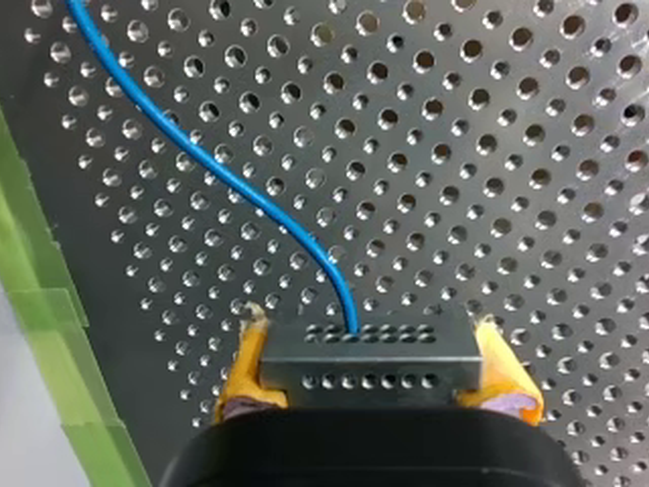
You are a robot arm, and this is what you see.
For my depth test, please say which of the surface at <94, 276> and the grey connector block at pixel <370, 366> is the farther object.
the surface at <94, 276>

